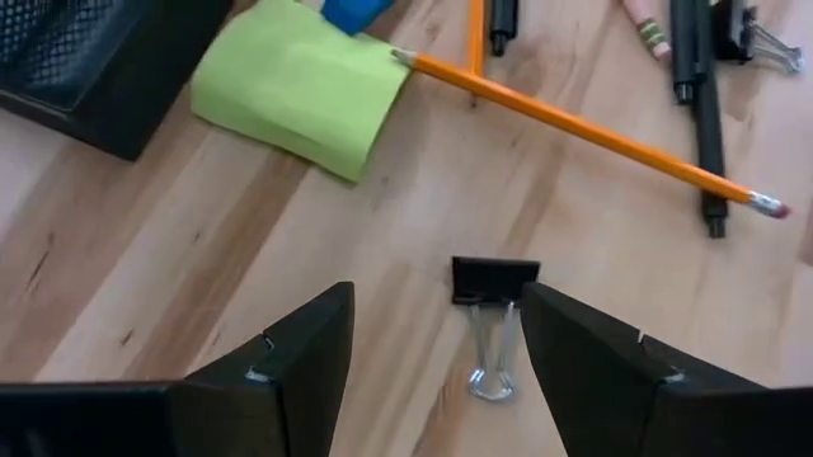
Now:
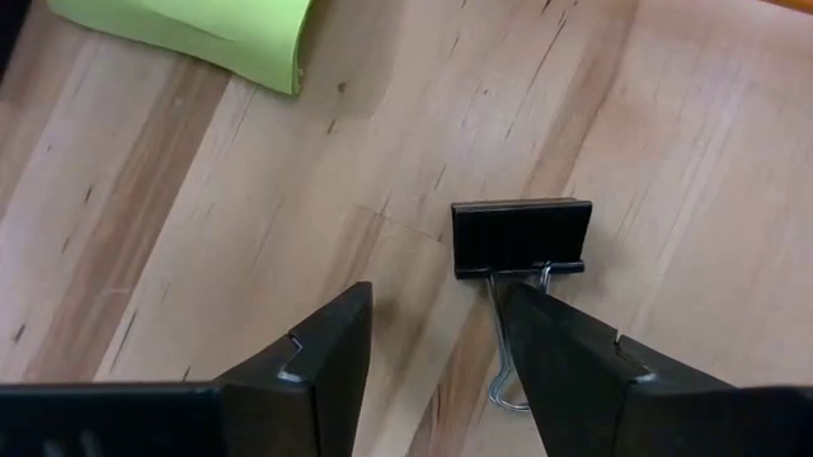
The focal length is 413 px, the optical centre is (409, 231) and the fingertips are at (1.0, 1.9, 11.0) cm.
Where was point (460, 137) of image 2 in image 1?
[460, 219]
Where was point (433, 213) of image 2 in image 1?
[442, 266]
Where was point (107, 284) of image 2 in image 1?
[202, 304]
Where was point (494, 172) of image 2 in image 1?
[481, 242]
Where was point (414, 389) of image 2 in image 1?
[425, 388]
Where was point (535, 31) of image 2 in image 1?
[507, 158]
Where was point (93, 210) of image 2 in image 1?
[199, 248]
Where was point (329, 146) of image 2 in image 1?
[375, 218]
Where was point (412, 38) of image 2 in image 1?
[432, 155]
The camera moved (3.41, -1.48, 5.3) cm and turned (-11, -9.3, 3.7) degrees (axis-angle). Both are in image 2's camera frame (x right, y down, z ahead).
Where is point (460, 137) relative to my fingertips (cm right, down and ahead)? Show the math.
Match in image 1: (460, 219)
Lens distortion: small
Corrected for the turn = (460, 219) rotated by (11, 9.3, -3.7) degrees = (529, 130)
Shift in x = 529 - 460 = 69 px
Pixels from centre = 529 - 409 = 120 px
Depth = (focal length * move right - pixels from centre * move ahead) / shift = (413 * 3.41 - 120 * 5.3) / 69 = (1408.33 - 636) / 69 = 772.33 / 69 = 11.2 cm
Right of the camera = (x - centre x) * depth / focal length = (460 - 409) * 11.2 / 413 = 1.4 cm
Down from the camera = (y - centre y) * depth / focal length = (137 - 231) * 11.2 / 413 = -2.5 cm
Offset = (right, down, depth) - fingertips = (1.4, -2.5, 11.2) - (1.0, 1.9, 11.0) = (0.4, -4.4, 0.2) cm
If I closed now, would that point be between the fingertips? no
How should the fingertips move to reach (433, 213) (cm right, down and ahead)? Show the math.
Match in image 1: (442, 266)
Lens distortion: small
Corrected for the turn = (442, 266) rotated by (11, 9.3, -3.7) degrees = (511, 182)
Shift in x = 511 - 433 = 78 px
Pixels from centre = 511 - 409 = 102 px
Depth = (focal length * move right - pixels from centre * move ahead) / shift = (413 * 3.41 - 102 * 5.3) / 78 = (1408.33 - 540.6) / 78 = 867.73 / 78 = 11.1 cm
Right of the camera = (x - centre x) * depth / focal length = (433 - 409) * 11.1 / 413 = 0.6 cm
Down from the camera = (y - centre y) * depth / focal length = (213 - 231) * 11.1 / 413 = -0.5 cm
Offset = (right, down, depth) - fingertips = (0.6, -0.5, 11.1) - (1.0, 1.9, 11.0) = (-0.4, -2.4, 0.1) cm
If I closed now, would that point be between the fingertips? no
